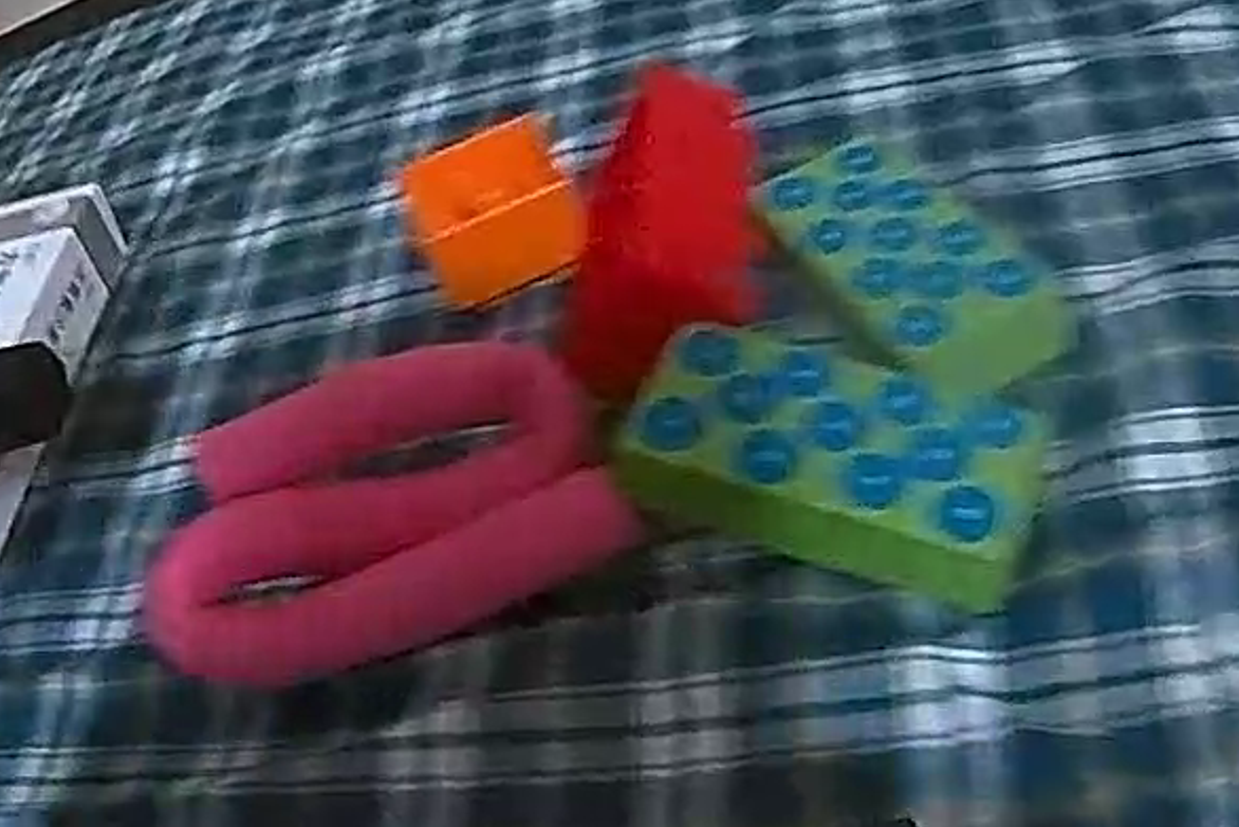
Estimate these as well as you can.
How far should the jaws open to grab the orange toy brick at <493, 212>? 3.1 centimetres
